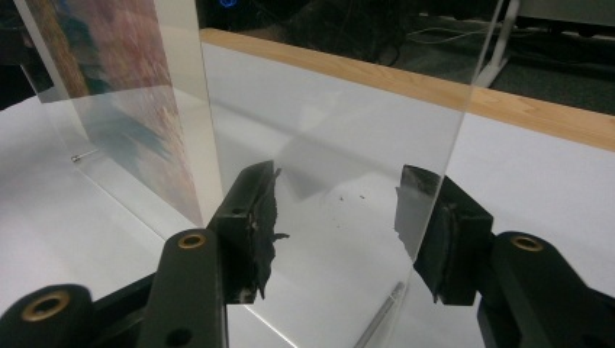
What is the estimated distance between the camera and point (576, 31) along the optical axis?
156.9cm

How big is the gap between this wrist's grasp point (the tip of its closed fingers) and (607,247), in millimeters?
208

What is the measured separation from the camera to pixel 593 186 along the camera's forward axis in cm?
23.5

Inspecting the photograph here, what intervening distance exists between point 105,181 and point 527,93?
160.9 centimetres

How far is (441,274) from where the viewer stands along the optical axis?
75 mm

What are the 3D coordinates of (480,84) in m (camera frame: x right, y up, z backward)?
(0.771, 0.394, -1.391)

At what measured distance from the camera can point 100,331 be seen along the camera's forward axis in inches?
2.35

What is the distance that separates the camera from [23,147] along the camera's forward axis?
357 millimetres

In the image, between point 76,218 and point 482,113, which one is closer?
point 76,218

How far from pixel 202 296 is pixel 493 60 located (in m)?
1.77

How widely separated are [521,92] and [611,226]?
1.43m

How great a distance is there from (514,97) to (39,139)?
546 millimetres

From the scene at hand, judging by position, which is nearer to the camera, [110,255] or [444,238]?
[444,238]

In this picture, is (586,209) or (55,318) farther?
(586,209)

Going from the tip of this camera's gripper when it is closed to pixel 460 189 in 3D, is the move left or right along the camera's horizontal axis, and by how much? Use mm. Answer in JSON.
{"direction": "right", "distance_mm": 32}

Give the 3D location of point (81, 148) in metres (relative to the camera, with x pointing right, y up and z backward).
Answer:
(-0.245, 0.027, -0.341)

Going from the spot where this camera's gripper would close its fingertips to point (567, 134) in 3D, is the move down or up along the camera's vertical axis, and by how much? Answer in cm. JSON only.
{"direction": "up", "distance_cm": 4.5}

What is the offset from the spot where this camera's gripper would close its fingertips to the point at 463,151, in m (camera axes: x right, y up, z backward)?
(0.128, 0.026, -0.163)

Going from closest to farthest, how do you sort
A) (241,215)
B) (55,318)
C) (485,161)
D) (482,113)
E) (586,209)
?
(55,318) < (241,215) < (586,209) < (485,161) < (482,113)

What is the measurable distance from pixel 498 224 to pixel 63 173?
39.4cm

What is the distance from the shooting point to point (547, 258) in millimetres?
62

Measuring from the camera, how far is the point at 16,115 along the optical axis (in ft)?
1.35

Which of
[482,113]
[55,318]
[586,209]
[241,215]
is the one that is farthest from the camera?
[482,113]

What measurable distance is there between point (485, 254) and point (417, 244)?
1.5 centimetres

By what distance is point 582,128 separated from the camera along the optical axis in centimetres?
30.6

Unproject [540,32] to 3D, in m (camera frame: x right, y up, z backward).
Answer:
(1.201, 0.727, -1.611)

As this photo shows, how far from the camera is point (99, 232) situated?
0.26 meters
